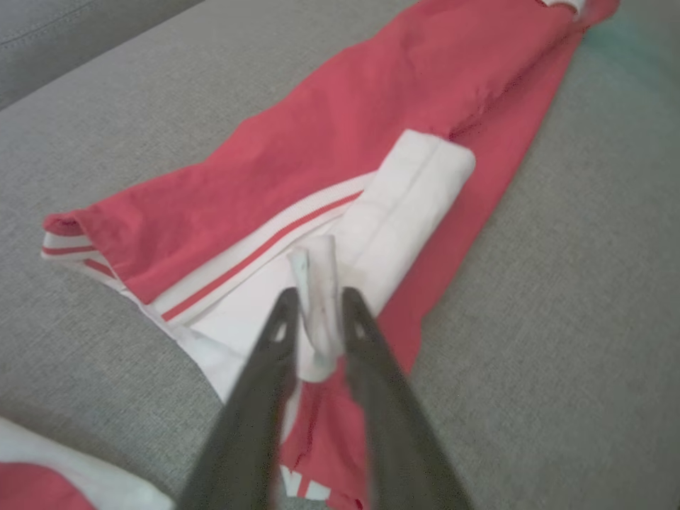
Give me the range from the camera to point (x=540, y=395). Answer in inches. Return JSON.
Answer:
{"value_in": 6.6}
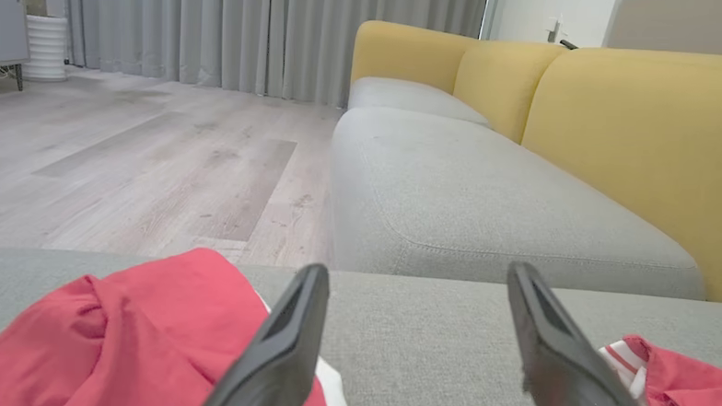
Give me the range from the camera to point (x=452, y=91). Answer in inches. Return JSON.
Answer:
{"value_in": 110.7}
